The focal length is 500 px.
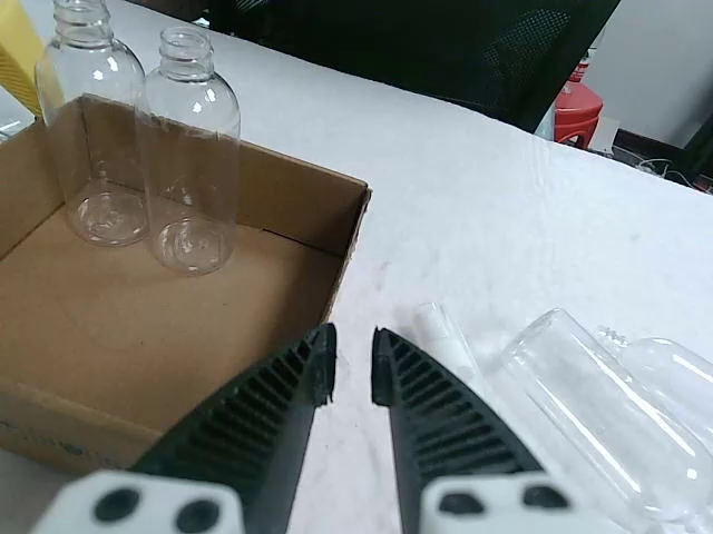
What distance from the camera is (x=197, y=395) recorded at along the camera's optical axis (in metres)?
0.222

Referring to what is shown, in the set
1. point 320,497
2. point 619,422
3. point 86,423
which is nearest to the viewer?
point 86,423

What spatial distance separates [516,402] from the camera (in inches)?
9.77

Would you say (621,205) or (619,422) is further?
(621,205)

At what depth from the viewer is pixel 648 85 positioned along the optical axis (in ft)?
6.775

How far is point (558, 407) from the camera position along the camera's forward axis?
0.251 metres

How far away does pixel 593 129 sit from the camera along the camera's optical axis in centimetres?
148.5

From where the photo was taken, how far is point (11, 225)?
246 mm

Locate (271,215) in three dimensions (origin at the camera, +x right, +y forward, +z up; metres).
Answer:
(-0.056, 0.287, 0.030)

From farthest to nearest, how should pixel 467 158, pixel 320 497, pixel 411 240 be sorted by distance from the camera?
pixel 467 158 > pixel 411 240 > pixel 320 497

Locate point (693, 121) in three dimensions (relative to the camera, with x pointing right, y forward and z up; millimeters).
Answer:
(1374, 2133, 619)

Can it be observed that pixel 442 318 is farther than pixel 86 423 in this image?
Yes

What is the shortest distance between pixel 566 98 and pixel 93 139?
142.3cm

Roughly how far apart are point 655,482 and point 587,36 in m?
0.490

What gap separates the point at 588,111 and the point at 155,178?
1427 millimetres

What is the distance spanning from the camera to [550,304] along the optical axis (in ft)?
1.002

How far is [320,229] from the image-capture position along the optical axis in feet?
0.938

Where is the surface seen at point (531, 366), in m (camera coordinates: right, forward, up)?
(0.086, 0.265, -0.052)

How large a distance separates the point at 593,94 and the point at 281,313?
1489 millimetres

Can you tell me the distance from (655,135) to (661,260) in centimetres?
220.5

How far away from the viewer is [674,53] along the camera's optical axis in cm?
195.6

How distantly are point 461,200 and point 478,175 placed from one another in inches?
1.57

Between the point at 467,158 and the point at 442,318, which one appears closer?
the point at 442,318
